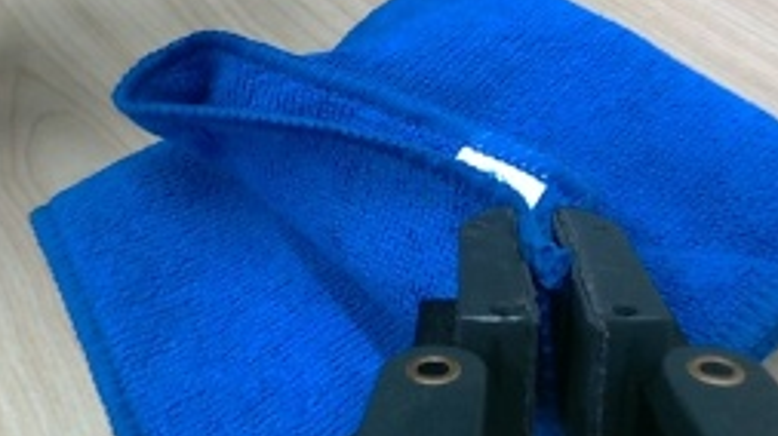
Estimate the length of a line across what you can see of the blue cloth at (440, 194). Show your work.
True span ≈ 15.9 cm
Edge pixels: (62, 287), (767, 115)
Span in the image = sqrt((767 - 62)^2 + (287 - 115)^2) = 726 px
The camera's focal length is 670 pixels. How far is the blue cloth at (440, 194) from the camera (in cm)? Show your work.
Depth = focal length * true span / span in the image = 670 * 15.9 / 726 = 14.7 cm
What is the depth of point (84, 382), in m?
0.156
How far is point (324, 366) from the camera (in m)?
0.125
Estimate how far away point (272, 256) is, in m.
0.143
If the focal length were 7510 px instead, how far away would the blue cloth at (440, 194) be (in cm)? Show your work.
Depth = focal length * true span / span in the image = 7510 * 15.9 / 726 = 164.5 cm
